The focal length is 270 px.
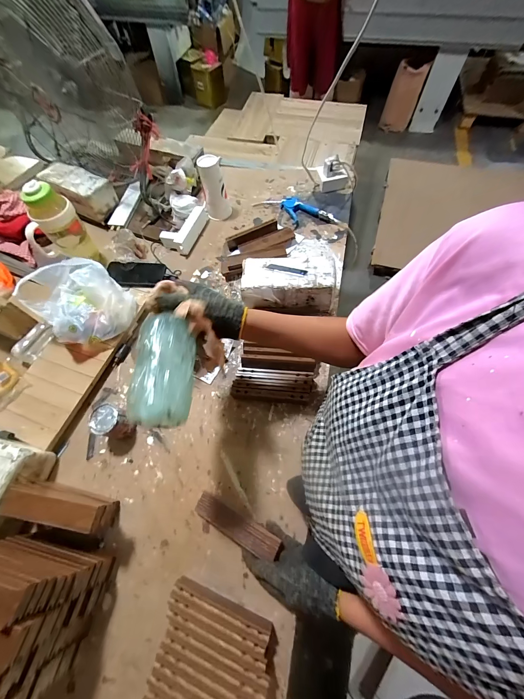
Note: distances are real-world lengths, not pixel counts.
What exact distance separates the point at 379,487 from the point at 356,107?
2551mm

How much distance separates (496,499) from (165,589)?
555 millimetres

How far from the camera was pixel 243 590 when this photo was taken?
0.47 meters

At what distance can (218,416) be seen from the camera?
0.61m

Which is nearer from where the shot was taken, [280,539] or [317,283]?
[280,539]

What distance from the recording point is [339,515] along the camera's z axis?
1.006 feet

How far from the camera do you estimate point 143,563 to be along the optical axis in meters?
0.50

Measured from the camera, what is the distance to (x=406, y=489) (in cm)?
22.2

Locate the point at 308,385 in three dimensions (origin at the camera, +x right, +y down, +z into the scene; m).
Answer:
(0.101, 0.078, 0.590)

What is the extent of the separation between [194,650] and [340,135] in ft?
7.64

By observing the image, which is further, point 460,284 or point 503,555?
point 460,284

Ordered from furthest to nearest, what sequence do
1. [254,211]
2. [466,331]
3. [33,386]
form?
1. [254,211]
2. [33,386]
3. [466,331]

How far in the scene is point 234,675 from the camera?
0.40m

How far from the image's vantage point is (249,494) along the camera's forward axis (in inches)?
21.14

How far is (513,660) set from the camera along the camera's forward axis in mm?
161

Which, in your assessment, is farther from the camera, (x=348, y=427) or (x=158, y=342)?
(x=158, y=342)

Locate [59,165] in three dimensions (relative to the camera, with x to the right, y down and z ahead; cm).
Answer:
(-68.7, -62.2, 91.7)

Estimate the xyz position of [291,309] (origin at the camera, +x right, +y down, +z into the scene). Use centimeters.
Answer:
(7.5, -10.3, 68.9)

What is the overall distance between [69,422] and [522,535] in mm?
749

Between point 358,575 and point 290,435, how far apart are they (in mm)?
316

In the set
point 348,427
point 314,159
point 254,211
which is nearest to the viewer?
point 348,427

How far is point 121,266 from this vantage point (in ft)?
2.66

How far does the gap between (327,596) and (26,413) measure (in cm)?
70.1
